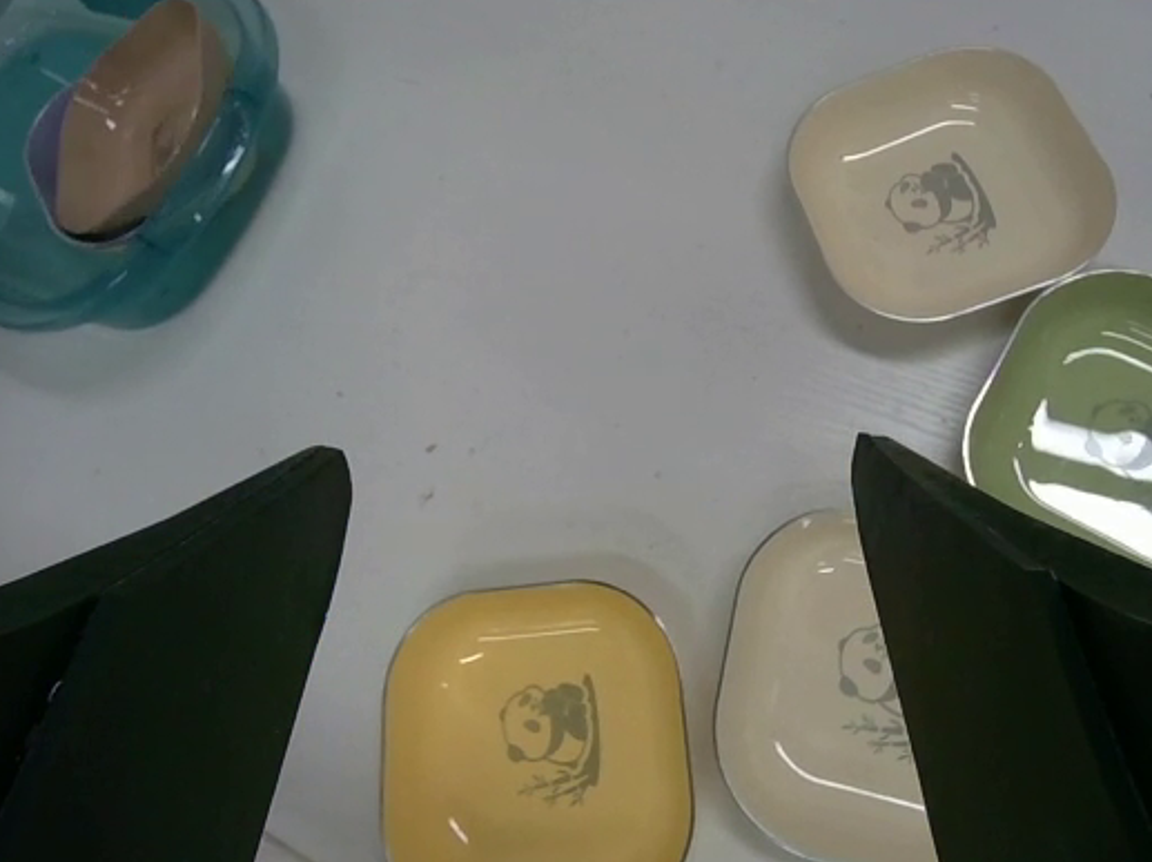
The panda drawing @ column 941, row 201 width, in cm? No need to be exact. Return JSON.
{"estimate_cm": 5}

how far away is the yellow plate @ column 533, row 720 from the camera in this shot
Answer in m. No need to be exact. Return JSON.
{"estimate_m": 0.42}

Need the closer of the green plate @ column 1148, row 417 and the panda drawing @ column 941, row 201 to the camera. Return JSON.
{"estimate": "green plate"}

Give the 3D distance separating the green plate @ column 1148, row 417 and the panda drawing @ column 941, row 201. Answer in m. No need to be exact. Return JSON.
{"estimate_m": 0.15}

